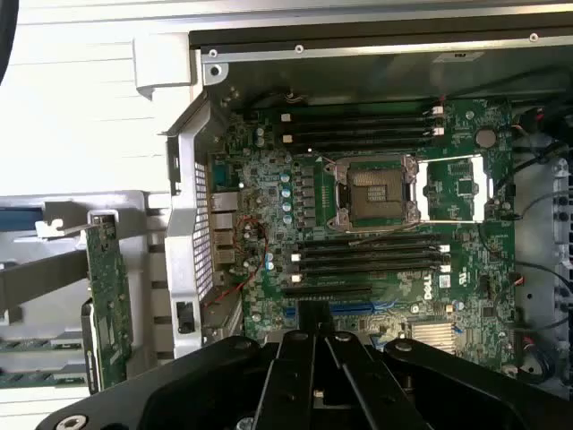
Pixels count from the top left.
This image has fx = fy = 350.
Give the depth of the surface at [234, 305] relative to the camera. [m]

About 0.310m.

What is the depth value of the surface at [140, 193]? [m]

Looks like 0.372m.

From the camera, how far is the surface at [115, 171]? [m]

It's about 0.376m away.

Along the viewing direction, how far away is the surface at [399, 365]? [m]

Approximately 0.100m.

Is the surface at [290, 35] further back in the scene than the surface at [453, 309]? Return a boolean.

false

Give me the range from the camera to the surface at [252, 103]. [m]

Its depth is about 0.327m.

